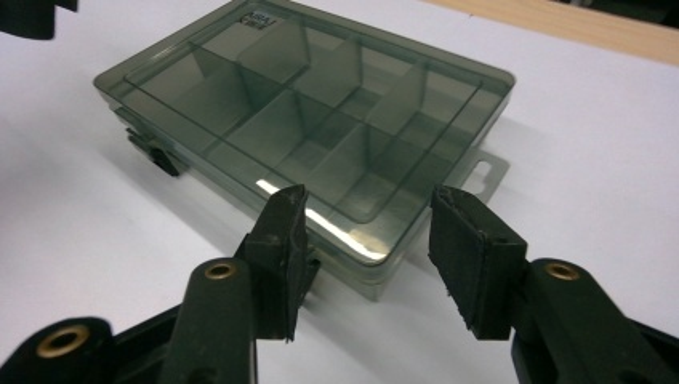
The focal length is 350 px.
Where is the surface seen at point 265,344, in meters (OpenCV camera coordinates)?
(-0.033, 0.070, 0.157)

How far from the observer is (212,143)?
0.538 feet

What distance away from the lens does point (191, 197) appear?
208 mm

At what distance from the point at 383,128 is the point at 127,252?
0.518 feet

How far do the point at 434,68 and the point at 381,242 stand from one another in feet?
0.405

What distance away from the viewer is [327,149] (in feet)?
0.719

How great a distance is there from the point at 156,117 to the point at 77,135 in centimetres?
11.6

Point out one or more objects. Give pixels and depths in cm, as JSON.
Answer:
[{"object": "box", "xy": [305, 104], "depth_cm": 19.6}]

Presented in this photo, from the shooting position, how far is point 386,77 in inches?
9.20

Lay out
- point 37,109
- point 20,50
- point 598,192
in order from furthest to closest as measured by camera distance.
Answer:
point 20,50, point 37,109, point 598,192

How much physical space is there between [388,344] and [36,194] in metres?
0.233

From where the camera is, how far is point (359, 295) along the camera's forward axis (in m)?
0.167

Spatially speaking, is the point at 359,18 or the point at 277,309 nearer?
the point at 277,309

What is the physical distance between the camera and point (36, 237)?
0.200 metres

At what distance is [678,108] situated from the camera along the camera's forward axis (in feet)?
0.712

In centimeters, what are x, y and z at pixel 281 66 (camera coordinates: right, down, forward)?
(-4.1, -8.9, 24.8)

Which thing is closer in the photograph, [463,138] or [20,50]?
[463,138]

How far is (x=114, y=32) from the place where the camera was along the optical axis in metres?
0.327
